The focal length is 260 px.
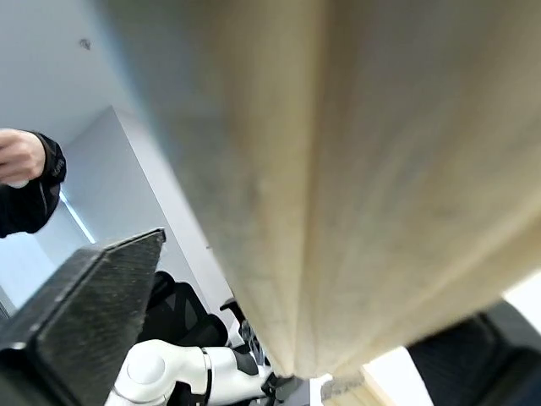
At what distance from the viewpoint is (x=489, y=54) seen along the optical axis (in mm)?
66

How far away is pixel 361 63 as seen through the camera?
0.072m

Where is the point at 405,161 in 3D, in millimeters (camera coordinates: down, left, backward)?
(-15, -36, -68)

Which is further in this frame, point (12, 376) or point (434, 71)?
point (434, 71)

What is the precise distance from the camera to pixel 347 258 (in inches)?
2.82

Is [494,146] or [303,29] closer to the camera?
[494,146]

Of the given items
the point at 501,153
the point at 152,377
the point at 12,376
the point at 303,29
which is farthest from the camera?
the point at 152,377

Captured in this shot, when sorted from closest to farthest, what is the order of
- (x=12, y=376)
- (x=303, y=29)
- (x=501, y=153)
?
(x=12, y=376) → (x=501, y=153) → (x=303, y=29)

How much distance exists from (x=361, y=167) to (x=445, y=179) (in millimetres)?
21

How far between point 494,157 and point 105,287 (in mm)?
105

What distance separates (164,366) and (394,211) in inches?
13.37

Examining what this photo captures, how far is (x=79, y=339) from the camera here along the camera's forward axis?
5.4 cm

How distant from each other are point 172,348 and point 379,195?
0.356 m

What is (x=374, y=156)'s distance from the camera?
0.070 m

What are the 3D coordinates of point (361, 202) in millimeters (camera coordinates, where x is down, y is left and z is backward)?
(-5, -26, -70)

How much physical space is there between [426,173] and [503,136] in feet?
0.070

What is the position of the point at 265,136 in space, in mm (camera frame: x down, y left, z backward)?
(-27, 1, -85)

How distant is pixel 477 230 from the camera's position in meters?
0.066

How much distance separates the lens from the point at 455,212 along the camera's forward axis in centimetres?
6.6

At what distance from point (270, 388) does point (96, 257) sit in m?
0.436

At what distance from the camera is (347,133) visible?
0.237 feet

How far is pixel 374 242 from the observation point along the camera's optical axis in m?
0.069

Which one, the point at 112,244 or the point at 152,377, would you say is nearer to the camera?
the point at 112,244
